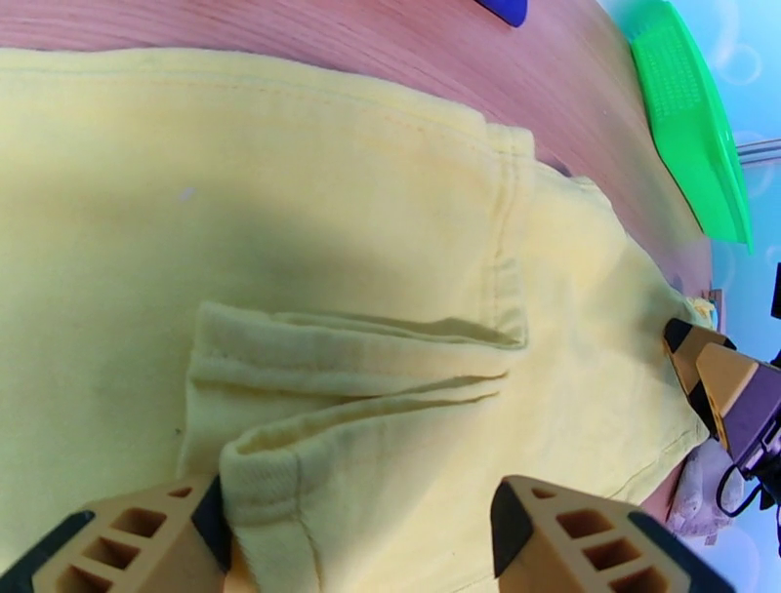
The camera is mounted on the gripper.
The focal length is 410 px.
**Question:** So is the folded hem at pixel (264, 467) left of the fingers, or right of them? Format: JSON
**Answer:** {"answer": "left"}

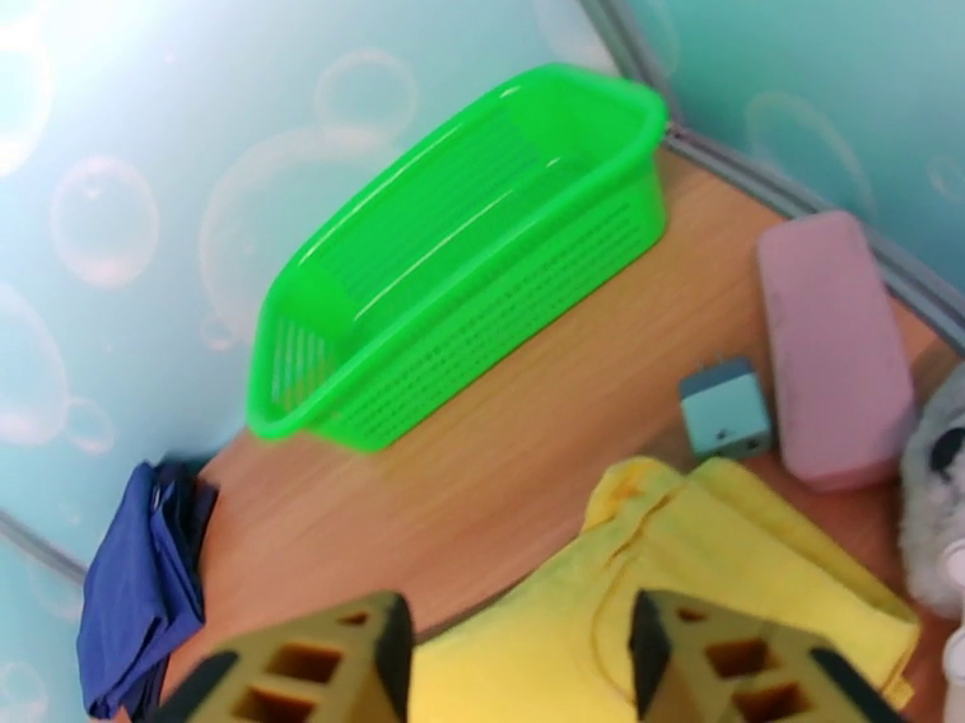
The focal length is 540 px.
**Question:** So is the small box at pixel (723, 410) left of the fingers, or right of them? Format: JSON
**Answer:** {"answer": "right"}

